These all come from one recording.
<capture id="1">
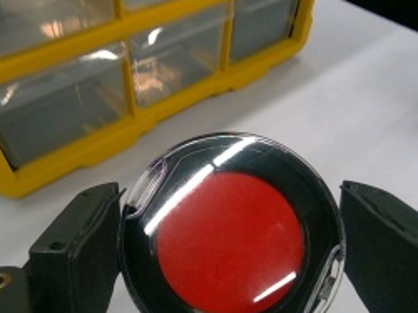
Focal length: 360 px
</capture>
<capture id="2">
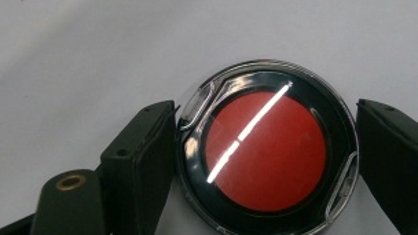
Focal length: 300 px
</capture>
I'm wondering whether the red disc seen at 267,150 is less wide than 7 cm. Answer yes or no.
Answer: Yes.
